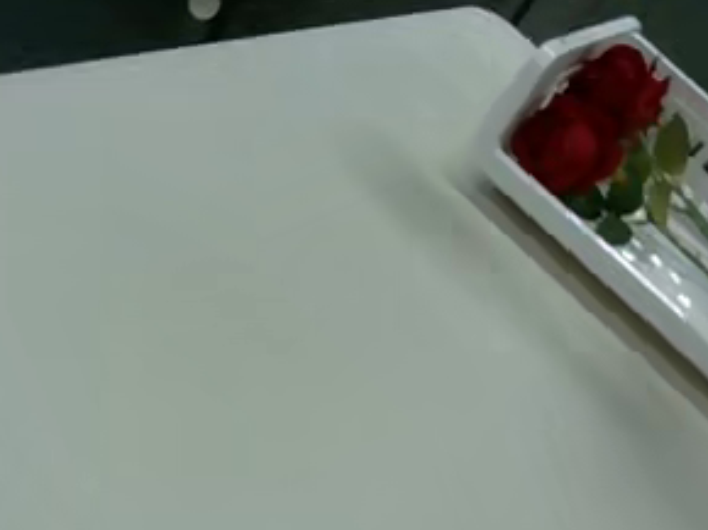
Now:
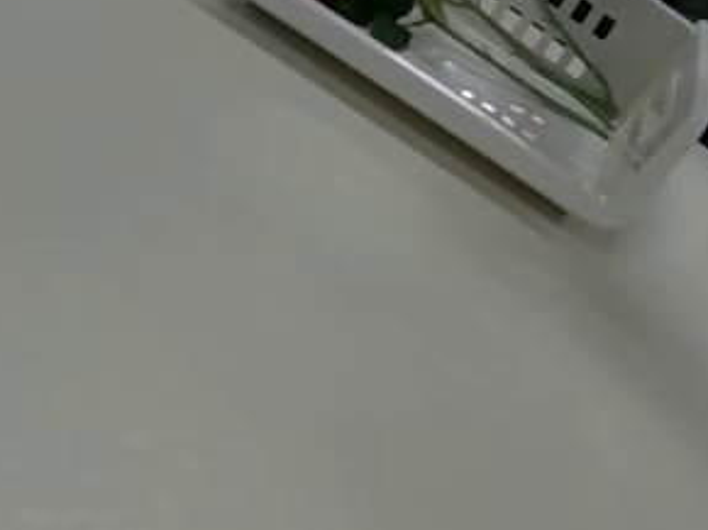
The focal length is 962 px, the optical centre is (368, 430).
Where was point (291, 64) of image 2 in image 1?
[525, 248]
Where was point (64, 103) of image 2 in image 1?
[343, 264]
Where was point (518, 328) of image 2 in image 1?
[696, 523]
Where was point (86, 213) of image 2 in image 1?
[351, 364]
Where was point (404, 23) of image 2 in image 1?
[627, 220]
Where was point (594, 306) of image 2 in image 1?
out of view
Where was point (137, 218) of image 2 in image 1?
[390, 374]
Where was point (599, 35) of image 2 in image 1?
out of view
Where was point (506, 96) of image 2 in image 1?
out of view
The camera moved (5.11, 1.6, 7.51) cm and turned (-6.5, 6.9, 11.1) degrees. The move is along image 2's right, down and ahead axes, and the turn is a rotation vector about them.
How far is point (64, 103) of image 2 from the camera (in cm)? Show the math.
Same point in image 1: (343, 264)
Lens distortion: small
Corrected for the turn = (343, 264) rotated by (6.5, -6.9, -11.1) degrees = (181, 166)
Disparity in x = 181 - 64 = 117 px
Pixels from centre = 181 - 368 = -187 px
Depth = (focal length * move right - pixels from centre * move ahead) / disparity = (962 * 5.11 - (-187) * 7.51) / 117 = (4915.82 - (-1404.37)) / 117 = 6320.19 / 117 = 54.0 cm
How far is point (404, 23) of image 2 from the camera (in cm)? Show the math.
Same point in image 1: (627, 220)
Lens distortion: small
Corrected for the turn = (627, 220) rotated by (6.5, -6.9, -11.1) degrees = (457, 73)
Disparity in x = 457 - 404 = 53 px
Pixels from centre = 457 - 368 = 89 px
Depth = (focal length * move right - pixels from centre * move ahead) / disparity = (962 * 5.11 - 89 * 7.51) / 53 = (4915.82 - 668.39) / 53 = 4247.43 / 53 = 80.1 cm
